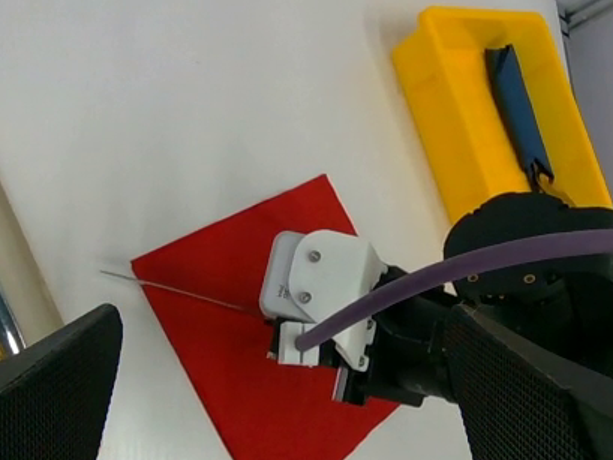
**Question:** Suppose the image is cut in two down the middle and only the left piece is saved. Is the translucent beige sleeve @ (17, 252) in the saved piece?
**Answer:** Yes.

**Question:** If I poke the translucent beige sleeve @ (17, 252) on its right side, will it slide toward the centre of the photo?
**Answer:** No.

